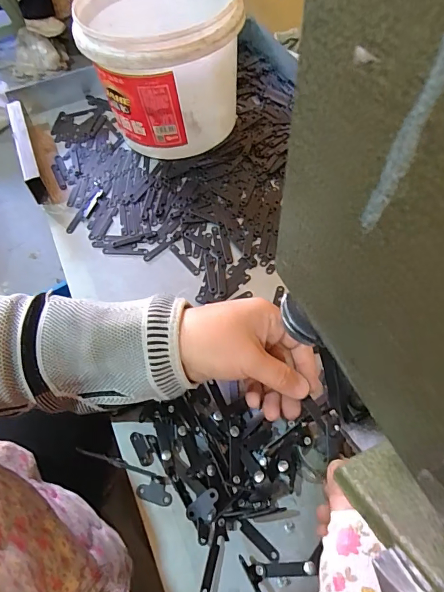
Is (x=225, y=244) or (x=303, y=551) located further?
(x=225, y=244)

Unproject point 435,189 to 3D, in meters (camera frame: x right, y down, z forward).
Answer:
(0.034, -0.017, 0.066)

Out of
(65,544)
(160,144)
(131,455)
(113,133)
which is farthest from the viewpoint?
(113,133)

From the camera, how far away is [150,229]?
0.47m

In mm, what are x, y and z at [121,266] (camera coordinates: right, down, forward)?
(-110, -33, 448)

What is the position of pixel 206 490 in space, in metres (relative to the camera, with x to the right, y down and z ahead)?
(-0.012, 0.150, 0.316)

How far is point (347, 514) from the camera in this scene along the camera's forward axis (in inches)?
9.58

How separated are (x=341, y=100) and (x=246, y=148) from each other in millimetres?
481

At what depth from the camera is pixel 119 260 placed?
0.46 meters

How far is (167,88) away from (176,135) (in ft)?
0.21

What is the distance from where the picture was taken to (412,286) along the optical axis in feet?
0.27

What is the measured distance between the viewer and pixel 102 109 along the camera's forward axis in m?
0.60

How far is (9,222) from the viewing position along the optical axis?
5.785ft

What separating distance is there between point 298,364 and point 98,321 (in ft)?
0.52

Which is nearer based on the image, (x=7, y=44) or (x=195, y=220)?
(x=195, y=220)

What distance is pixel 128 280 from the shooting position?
0.44m

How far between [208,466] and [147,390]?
7.8cm

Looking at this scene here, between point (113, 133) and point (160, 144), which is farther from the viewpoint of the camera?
point (113, 133)

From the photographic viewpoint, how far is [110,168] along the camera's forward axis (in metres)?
0.53

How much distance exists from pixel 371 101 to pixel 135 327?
9.69 inches

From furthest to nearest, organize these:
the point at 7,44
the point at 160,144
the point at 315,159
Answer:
the point at 7,44
the point at 160,144
the point at 315,159

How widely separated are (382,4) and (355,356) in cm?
8.6

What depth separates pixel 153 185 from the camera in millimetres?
515
